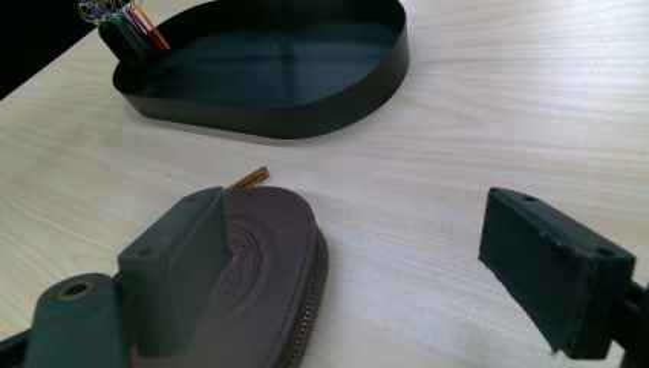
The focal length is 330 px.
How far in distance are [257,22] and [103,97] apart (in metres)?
0.193

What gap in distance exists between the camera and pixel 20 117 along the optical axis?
404mm

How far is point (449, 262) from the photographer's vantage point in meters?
0.157

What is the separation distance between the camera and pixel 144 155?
279 millimetres

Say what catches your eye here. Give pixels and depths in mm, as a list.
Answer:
- pouch [264,253]: 156 mm

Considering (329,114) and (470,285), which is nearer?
(470,285)

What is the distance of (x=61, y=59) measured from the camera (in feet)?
1.602

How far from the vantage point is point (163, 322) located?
66 mm

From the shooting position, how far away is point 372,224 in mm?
181

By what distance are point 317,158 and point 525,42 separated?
0.169m

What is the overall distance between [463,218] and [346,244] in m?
0.061

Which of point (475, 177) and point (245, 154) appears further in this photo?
point (245, 154)

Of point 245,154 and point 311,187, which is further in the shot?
point 245,154

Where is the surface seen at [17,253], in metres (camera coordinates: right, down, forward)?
(-0.229, 0.053, 0.247)

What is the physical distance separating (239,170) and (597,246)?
8.08 inches

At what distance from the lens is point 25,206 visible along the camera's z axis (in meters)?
0.284

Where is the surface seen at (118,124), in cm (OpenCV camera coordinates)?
(-20.1, -5.7, 32.3)

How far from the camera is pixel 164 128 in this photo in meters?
0.295
